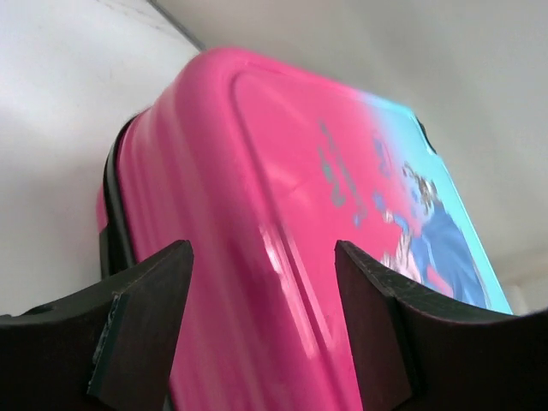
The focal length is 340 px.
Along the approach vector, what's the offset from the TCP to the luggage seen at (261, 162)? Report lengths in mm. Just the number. 57
